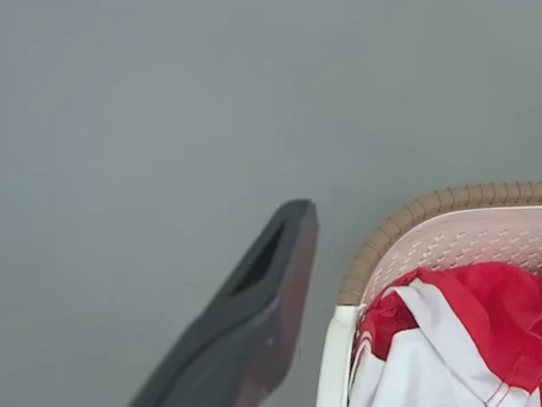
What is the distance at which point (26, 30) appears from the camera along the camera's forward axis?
17.18 inches

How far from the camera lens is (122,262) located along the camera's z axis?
0.390 meters

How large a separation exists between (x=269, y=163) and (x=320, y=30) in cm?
11.3

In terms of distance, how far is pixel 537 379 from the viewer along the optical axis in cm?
29.0

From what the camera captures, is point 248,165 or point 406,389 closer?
point 406,389

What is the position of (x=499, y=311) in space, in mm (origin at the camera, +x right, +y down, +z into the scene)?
(125, 61, 307)

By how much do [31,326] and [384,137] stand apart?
250mm

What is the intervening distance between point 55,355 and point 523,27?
0.402 m

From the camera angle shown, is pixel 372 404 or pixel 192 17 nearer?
pixel 372 404

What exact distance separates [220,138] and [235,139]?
1.0 cm

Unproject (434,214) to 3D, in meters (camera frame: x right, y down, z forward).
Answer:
(0.072, 0.005, 0.252)

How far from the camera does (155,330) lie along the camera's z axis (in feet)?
1.237

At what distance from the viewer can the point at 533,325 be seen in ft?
0.993

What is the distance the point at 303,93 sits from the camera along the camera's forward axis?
1.390ft

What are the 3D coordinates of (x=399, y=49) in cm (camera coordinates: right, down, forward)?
(9.6, -11.8, 43.4)

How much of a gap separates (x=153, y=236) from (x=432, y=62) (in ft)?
0.770

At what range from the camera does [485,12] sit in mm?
444

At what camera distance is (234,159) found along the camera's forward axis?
409mm

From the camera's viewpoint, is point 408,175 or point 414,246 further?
point 408,175

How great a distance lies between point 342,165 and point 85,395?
0.208 meters

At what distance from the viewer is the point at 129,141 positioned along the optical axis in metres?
0.413
